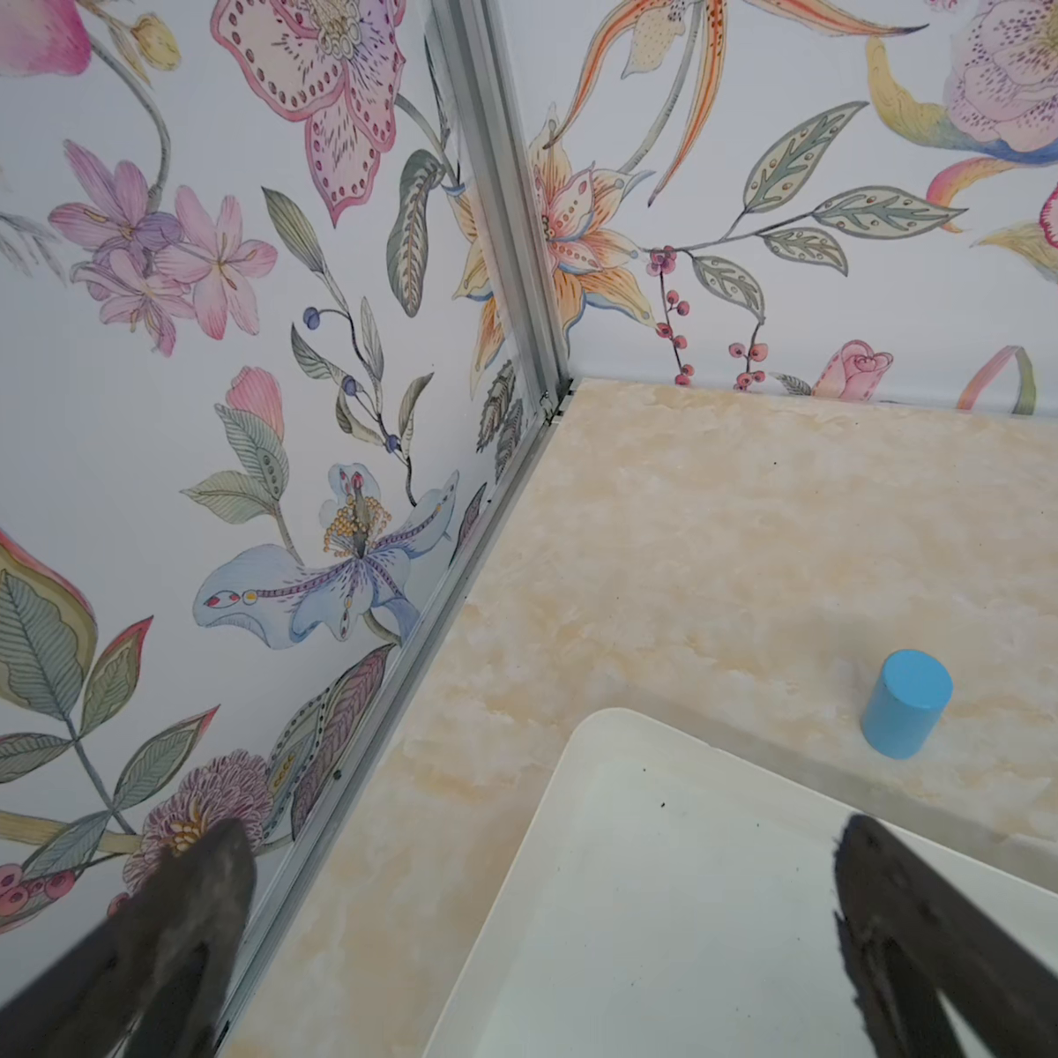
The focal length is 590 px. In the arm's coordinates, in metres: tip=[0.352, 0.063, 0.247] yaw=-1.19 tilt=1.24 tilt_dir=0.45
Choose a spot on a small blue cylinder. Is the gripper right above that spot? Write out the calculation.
Small blue cylinder: at (912, 692)
Going straight down, the gripper lands at: (647, 1021)
Offset right in the picture ≈ 0.140 m
Offset up in the picture ≈ 0.107 m
Picture right, in the arm's axes = (cos(yaw), sin(yaw)) = (cos(-1.19), sin(-1.19)) = (0.372, -0.928)
Picture up, in the arm's axes = (-sin(yaw), cos(yaw)) = (0.928, 0.372)
Move = offset right * picture right + offset up * picture up = 0.140 * (0.372, -0.928) + 0.107 * (0.928, 0.372) = (0.151, -0.090) m
Target = tip + move = (0.352, 0.063) + (0.151, -0.090) = (0.503, -0.027) m
Distance to move = sqrt(0.151^2 + (-0.090)^2) = 0.176 m
Lined up (within 0.02 m)? 0.176 >= 0.02, so no
